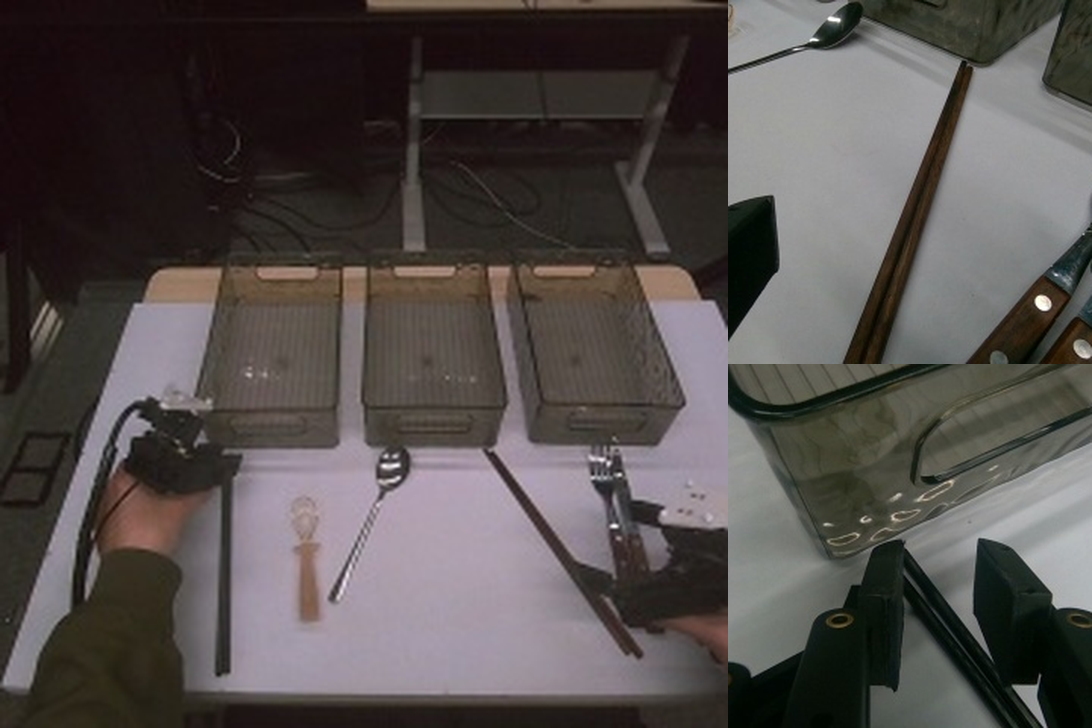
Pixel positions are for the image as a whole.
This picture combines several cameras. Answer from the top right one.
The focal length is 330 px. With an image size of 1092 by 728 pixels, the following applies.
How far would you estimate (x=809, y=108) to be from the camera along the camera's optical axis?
0.213m

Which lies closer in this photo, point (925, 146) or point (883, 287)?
point (883, 287)

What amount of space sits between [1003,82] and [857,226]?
13.5 centimetres

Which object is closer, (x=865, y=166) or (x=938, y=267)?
(x=938, y=267)

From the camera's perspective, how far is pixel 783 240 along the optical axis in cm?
15.4

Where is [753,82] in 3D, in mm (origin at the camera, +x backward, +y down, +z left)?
(-237, -73, 115)

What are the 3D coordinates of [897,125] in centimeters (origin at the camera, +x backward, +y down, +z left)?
(-19.8, -3.4, 0.8)

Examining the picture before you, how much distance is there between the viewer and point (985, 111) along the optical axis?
0.200 meters

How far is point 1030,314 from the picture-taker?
119 millimetres

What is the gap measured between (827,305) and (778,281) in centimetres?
2.6

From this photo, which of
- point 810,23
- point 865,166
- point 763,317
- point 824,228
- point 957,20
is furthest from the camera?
point 810,23

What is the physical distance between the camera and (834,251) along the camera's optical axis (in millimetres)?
149

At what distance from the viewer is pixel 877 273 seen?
141mm

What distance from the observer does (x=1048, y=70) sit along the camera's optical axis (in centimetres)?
19.9

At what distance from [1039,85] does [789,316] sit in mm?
192

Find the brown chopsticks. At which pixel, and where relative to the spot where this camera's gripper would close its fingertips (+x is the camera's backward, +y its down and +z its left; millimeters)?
[914, 220], offset (-42, 9, 4)

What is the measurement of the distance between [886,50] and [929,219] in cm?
15.1

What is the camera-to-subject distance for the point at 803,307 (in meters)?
0.134
